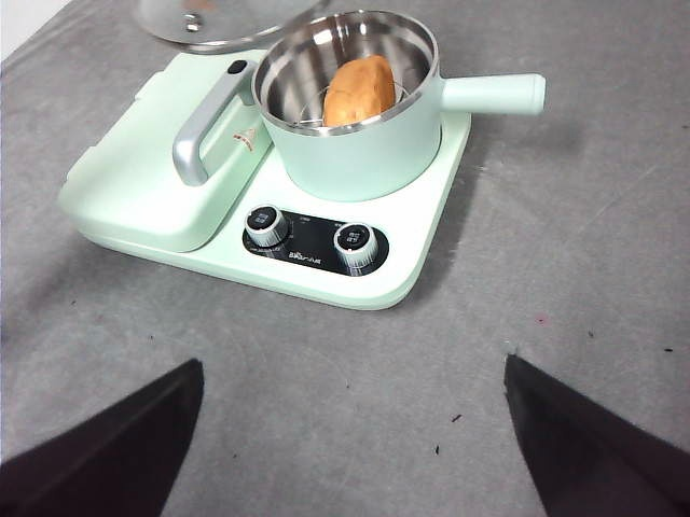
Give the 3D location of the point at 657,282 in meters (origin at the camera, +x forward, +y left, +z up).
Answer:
(0.391, -0.243, -0.021)

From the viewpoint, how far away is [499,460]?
341 mm

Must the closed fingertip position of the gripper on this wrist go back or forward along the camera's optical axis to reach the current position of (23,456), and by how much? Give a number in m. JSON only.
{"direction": "back", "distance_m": 0.045}

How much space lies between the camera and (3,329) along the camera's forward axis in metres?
0.497

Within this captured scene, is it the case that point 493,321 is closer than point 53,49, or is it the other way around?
point 493,321

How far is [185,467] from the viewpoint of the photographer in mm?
381

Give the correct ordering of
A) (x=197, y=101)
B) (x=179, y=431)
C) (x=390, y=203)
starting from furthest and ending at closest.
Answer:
(x=197, y=101), (x=390, y=203), (x=179, y=431)

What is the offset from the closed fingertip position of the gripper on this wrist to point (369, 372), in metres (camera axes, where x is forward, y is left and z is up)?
(0.273, -0.012, -0.064)

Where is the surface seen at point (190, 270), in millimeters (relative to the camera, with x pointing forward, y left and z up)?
(493, 165, -14)

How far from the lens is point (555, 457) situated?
0.097 m

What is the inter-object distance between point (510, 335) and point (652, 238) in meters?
0.152

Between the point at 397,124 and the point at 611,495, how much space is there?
32.3cm

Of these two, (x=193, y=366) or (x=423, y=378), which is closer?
(x=193, y=366)

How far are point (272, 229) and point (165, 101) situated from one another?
22.1 centimetres

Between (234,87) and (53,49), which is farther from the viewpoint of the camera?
(53,49)

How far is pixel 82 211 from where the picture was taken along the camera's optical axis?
448mm

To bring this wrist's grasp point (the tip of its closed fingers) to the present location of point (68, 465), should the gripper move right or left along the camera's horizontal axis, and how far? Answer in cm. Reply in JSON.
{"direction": "left", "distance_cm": 4.5}

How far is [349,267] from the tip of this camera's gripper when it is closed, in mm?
265

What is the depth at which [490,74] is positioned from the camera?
22.55 inches

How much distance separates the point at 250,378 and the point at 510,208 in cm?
28.3

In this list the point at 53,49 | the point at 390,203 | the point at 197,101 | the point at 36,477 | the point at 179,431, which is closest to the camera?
the point at 36,477

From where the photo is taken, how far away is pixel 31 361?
46.8 cm

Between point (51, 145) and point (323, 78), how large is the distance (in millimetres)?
439

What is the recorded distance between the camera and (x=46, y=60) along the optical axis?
2.655ft

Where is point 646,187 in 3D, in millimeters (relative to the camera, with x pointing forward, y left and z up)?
(443, -266, 63)

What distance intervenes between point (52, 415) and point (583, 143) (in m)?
0.559

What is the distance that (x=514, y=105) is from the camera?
0.381 meters
